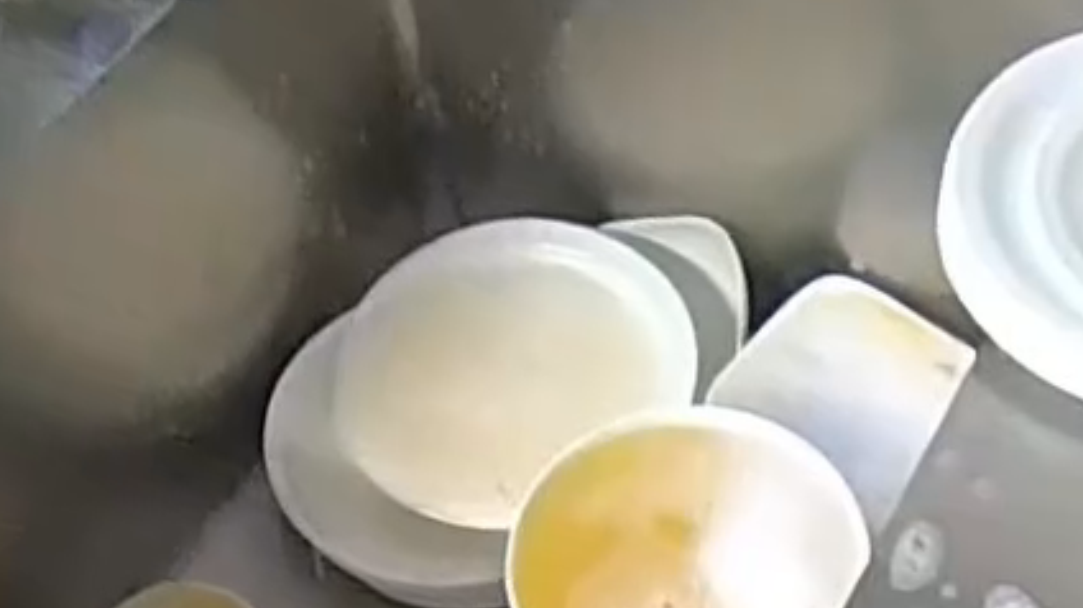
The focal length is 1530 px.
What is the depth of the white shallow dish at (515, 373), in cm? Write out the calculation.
Edges: (334, 373), (697, 373)
Actual size ≈ 23.0 cm
Size in the image = 697 − 334 = 363 px
Distance from the camera = focal length × actual size / size in the image = 1530 × 23.0 / 363 = 96.9 cm
